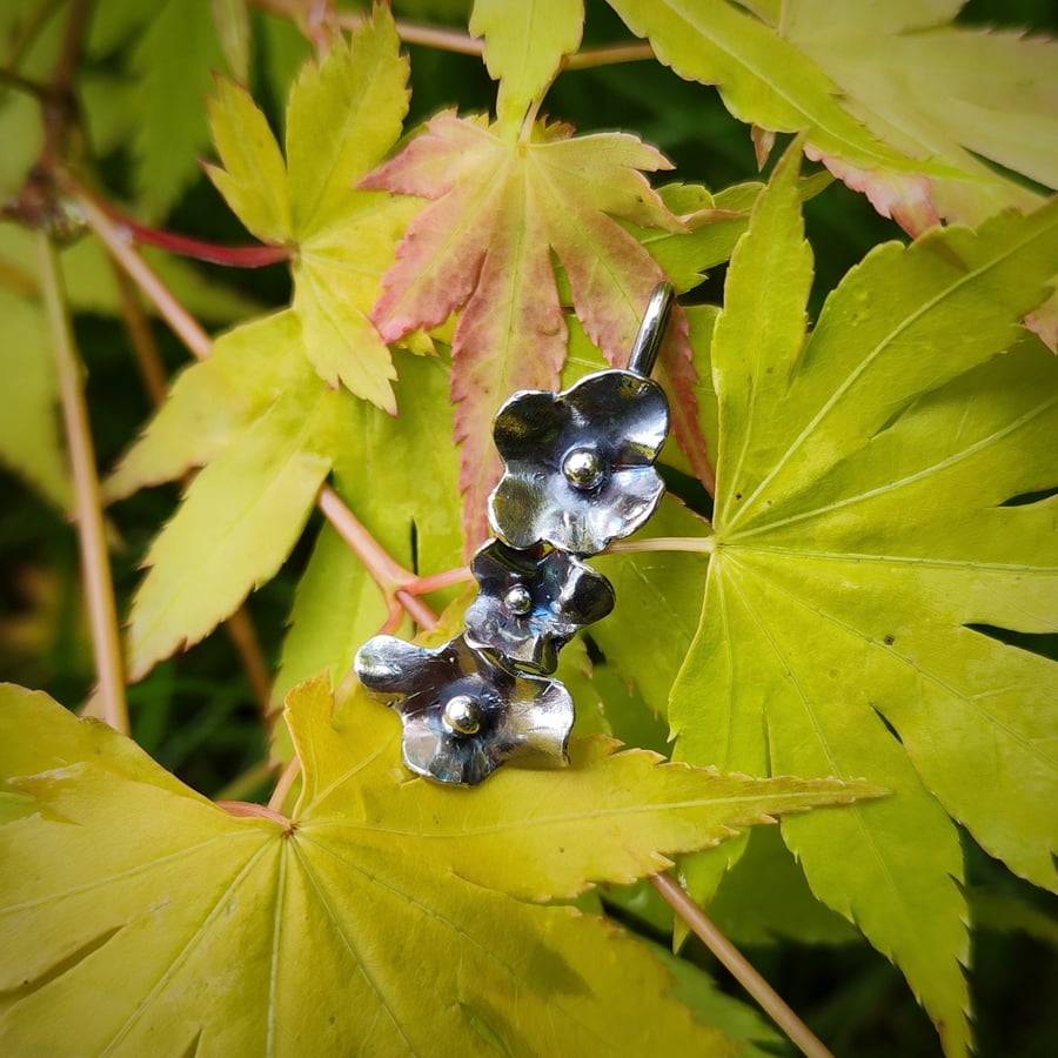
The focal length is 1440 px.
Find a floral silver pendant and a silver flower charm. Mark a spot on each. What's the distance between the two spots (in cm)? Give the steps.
Floral silver pendant: pixel (531, 573), depth ≈ 11.7 cm
Silver flower charm: pixel (463, 709), depth ≈ 11.7 cm
Gap in the image plane ≈ 1.2 cm
Depth gap = 11.7 − 11.7 = 0.0 cm
Distance = √(gap in the image plane² + depth gap²) = √(1.2² + 0.0²) = 1.2 cm
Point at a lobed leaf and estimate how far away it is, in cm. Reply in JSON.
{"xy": [519, 273], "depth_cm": 12.3}
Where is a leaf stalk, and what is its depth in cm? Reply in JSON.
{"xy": [86, 496], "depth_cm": 14.3}
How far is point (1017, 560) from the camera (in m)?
0.118
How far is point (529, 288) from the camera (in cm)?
12.3
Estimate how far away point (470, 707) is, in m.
0.117
